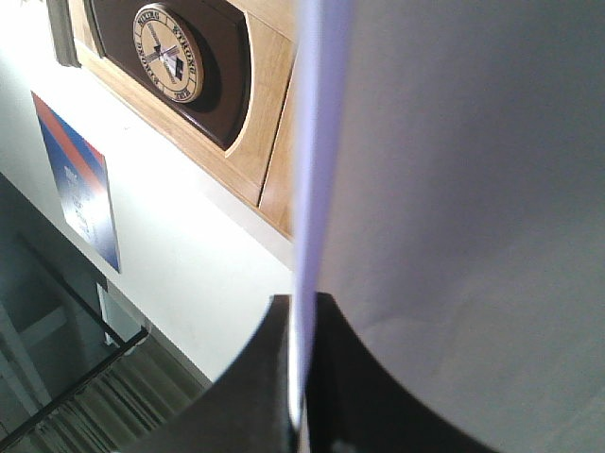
Please report the distance between the lens and the surface at [332, 264].
A) 304 mm B) 196 mm
=> A
Of the two, the surface at [318, 372] and the surface at [566, 245], which one is farther back?
A) the surface at [318, 372] B) the surface at [566, 245]
=> B
How far into the scene is the surface at [346, 143], counting from the camera?
A) 165 mm B) 450 mm C) 273 mm D) 743 mm
=> C
What distance separates the surface at [318, 372] from the surface at [346, 143]?
A) 426 mm B) 918 mm C) 198 mm D) 1977 mm
=> C
Which is the far one, the surface at [536, 343] or the surface at [235, 367]?
A) the surface at [235, 367] B) the surface at [536, 343]
=> B
Find the distance between the surface at [598, 343] and the camera.
A) 127 mm B) 240 mm C) 67 mm
=> B
